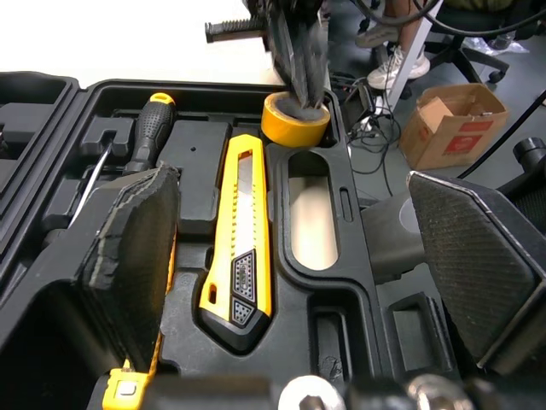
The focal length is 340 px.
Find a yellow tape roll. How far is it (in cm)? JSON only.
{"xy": [294, 120], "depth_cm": 22.1}
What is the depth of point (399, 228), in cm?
39.5
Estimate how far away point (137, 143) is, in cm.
22.3
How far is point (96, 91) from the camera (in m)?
0.250
